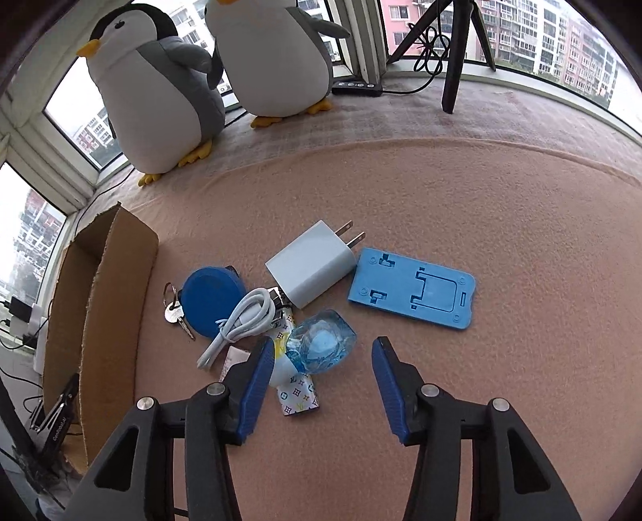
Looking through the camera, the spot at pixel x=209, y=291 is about 0.153 meters away.
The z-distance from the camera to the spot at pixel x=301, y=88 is 0.221 meters.
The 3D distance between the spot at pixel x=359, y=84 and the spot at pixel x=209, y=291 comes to 0.313 meters.
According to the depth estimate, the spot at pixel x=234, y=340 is 0.145 meters from the camera.
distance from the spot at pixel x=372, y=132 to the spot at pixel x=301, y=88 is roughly 0.101 meters
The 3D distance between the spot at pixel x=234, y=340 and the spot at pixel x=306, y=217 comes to 0.105 meters.
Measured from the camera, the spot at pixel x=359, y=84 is 0.254 meters away.
